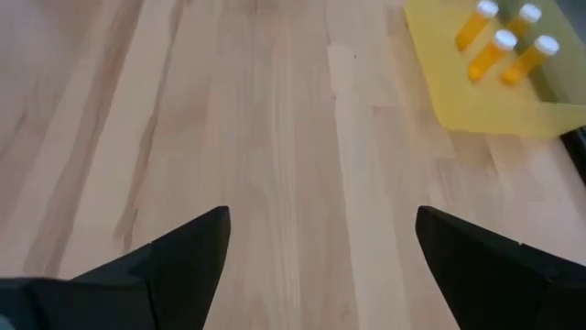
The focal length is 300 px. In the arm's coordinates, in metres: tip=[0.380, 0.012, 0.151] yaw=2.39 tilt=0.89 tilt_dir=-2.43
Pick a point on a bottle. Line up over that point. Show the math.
Bottle: pixel (544, 49)
Spot straight below the gripper: (281, 283)
Error right in the picture ≈ 0.306 m
Error up in the picture ≈ 0.266 m
Picture right, in the arm's axes = (cos(yaw), sin(yaw)) = (cos(2.39), sin(2.39)) = (-0.731, 0.683)
Picture up, in the arm's axes = (-sin(yaw), cos(yaw)) = (-0.683, -0.731)
Move = error right · picture right + error up · picture up = 0.306 · (-0.731, 0.683) + 0.266 · (-0.683, -0.731) = (-0.405, 0.015) m
New position = tip + move = (0.380, 0.012) + (-0.405, 0.015) = (-0.025, 0.027) m
Length of the move = √((-0.405)² + 0.015²) = 0.405 m
Lined up to begin with (within 0.02 m)? 0.405 ≥ 0.02, so no
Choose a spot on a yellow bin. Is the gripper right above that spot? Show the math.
Yellow bin: pixel (485, 106)
Spot straight below the gripper: (281, 283)
Error right in the picture ≈ 0.205 m
Error up in the picture ≈ 0.172 m
Picture right, in the arm's axes = (cos(yaw), sin(yaw)) = (cos(2.39), sin(2.39)) = (-0.731, 0.683)
Picture up, in the arm's axes = (-sin(yaw), cos(yaw)) = (-0.683, -0.731)
Move = error right · picture right + error up · picture up = 0.205 · (-0.731, 0.683) + 0.172 · (-0.683, -0.731) = (-0.267, 0.014) m
New position = tip + move = (0.380, 0.012) + (-0.267, 0.014) = (0.113, 0.026) m
Length of the move = √((-0.267)² + 0.014²) = 0.267 m
Lined up (within 0.02 m)? 0.267 ≥ 0.02, so no
